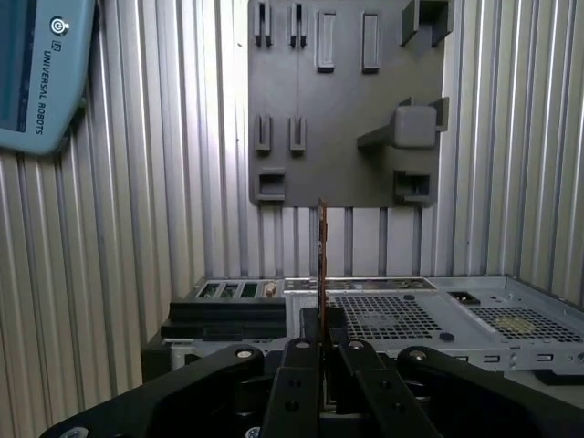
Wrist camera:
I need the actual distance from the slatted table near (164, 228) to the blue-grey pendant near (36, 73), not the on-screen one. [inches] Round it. 8in
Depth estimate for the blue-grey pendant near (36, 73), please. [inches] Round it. 13in
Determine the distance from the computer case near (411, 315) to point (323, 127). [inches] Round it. 8in
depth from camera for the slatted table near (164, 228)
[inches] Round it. 16in
